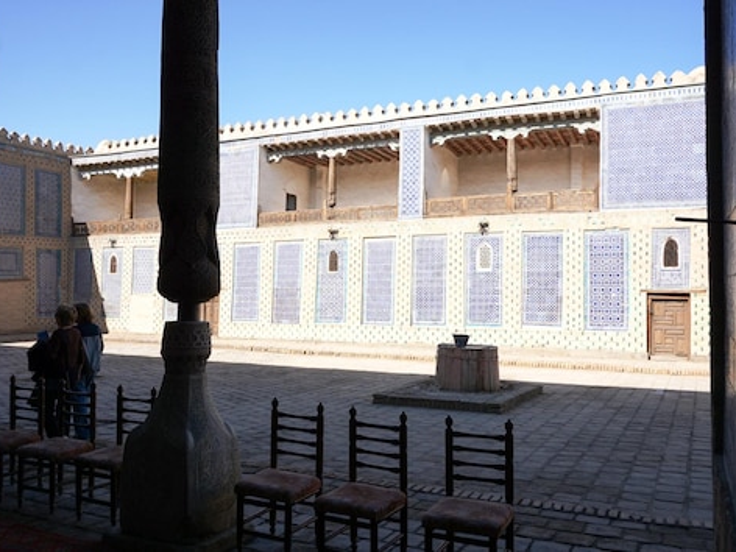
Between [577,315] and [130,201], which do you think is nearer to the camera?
[577,315]

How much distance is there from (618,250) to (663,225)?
1.07m

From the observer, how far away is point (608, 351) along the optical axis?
1428 centimetres

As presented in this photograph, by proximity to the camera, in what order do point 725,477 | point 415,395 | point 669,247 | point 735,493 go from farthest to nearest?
point 669,247, point 415,395, point 725,477, point 735,493

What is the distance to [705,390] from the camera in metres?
10.2

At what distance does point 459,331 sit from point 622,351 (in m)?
3.77

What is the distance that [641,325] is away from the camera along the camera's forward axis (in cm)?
1410

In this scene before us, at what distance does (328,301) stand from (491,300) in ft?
15.1

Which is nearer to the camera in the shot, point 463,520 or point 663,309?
point 463,520

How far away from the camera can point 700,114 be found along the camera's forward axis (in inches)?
540

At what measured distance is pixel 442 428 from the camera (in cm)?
705

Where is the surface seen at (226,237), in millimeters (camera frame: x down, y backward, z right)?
(-1159, -19459, -4276)

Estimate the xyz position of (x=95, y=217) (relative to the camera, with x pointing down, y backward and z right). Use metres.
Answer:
(-2.08, -22.83, -9.66)

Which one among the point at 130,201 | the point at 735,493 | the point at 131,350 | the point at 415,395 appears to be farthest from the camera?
the point at 130,201

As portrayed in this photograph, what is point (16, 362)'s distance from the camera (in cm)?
1324

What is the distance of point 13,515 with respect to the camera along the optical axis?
3986mm

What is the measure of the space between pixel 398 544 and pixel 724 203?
103 inches

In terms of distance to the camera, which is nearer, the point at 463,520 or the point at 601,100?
the point at 463,520

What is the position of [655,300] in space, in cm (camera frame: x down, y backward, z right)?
(53, -1416, 636)

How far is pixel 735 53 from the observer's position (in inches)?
98.5

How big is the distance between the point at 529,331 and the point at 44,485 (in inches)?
477

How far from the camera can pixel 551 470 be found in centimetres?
519

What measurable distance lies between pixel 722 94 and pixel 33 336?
20.9m
